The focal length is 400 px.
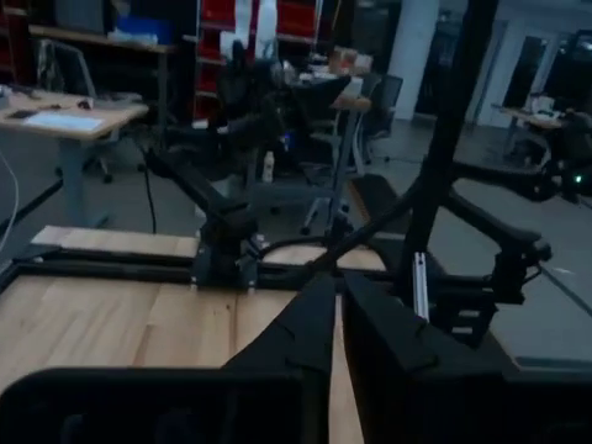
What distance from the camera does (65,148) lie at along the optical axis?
2072mm

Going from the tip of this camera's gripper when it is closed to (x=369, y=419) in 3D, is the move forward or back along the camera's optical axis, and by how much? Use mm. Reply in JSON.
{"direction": "back", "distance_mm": 26}

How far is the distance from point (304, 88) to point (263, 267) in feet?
1.27

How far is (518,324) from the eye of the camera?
2282 mm

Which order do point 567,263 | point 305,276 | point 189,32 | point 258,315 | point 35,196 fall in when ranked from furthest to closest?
point 189,32 > point 567,263 > point 35,196 > point 305,276 > point 258,315

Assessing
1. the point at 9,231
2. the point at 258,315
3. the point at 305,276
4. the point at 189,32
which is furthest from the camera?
the point at 189,32

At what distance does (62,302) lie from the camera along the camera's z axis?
66.4 cm

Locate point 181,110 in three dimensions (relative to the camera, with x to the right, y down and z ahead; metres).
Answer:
(-1.126, -1.102, 3.978)

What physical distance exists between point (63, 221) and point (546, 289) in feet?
10.55

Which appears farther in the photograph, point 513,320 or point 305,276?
point 513,320

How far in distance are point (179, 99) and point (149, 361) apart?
12.314 feet

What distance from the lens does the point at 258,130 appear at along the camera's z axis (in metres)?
0.61

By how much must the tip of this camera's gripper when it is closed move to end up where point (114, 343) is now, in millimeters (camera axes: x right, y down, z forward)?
(-286, 162, 493)

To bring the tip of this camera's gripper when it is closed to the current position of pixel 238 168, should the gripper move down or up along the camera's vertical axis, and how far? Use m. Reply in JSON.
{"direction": "up", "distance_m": 0.110}

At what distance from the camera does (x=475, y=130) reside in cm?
514.2

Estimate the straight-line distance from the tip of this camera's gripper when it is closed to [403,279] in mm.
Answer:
749

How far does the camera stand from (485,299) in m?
0.85

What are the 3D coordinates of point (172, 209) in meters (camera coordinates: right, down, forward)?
(-0.870, -0.091, 2.831)

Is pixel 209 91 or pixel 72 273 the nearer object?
pixel 72 273

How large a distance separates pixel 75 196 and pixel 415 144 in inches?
153.22

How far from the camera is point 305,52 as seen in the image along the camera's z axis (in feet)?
13.21

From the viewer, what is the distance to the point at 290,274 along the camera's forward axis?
803mm

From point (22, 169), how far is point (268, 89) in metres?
3.15

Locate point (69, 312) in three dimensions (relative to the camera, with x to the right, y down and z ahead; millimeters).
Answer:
(-363, 145, 645)

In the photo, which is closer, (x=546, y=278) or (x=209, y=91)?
(x=546, y=278)

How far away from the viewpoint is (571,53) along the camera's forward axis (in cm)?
490.6

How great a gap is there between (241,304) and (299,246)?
24.4 cm
